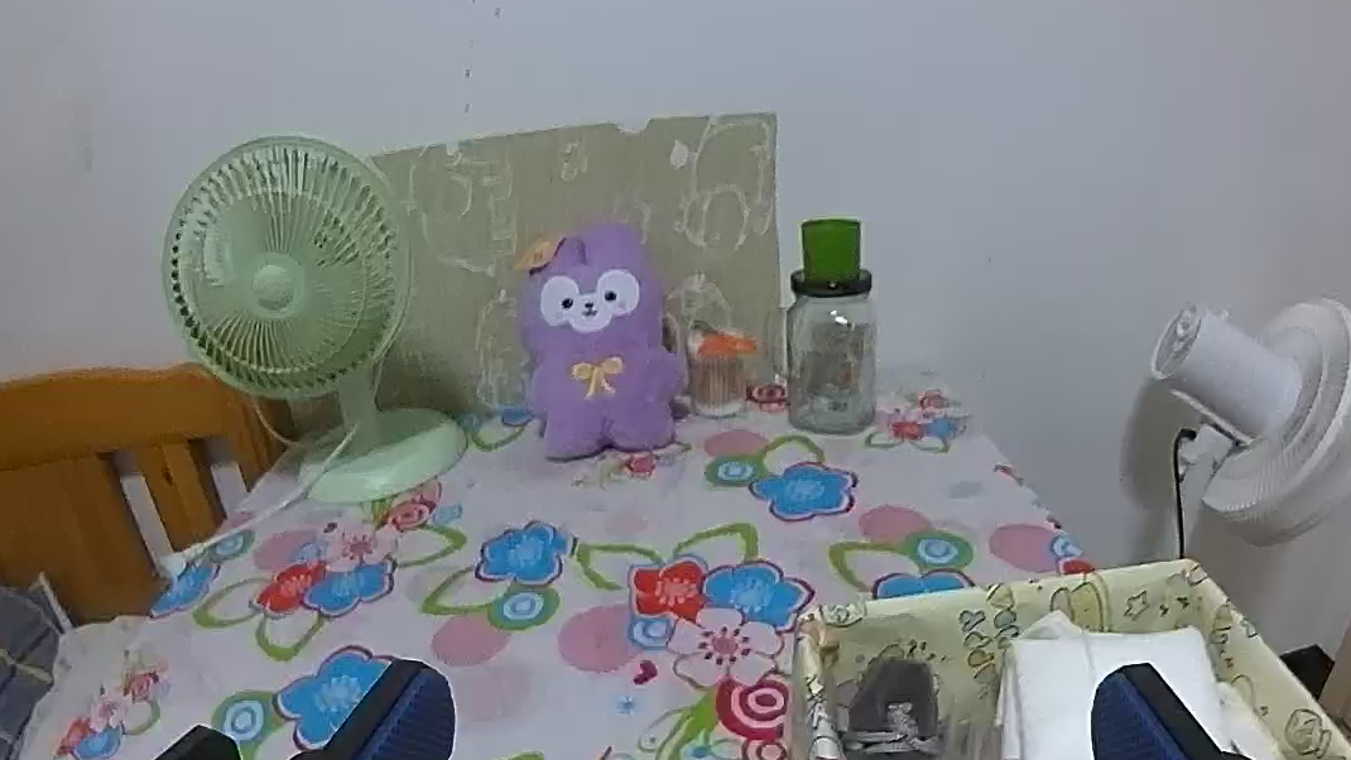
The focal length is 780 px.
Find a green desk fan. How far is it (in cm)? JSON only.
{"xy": [292, 292], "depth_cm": 50.1}
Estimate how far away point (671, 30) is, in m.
0.669
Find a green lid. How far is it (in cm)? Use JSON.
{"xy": [832, 253], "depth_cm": 65.0}
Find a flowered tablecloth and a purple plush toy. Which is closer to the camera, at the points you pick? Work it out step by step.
Flowered tablecloth: at (576, 595), depth ≈ 50.2 cm
Purple plush toy: at (597, 342), depth ≈ 67.0 cm
Depths: 50.2 < 67.0
Closer: flowered tablecloth
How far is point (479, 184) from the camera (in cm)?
70.7
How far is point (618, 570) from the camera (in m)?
0.526
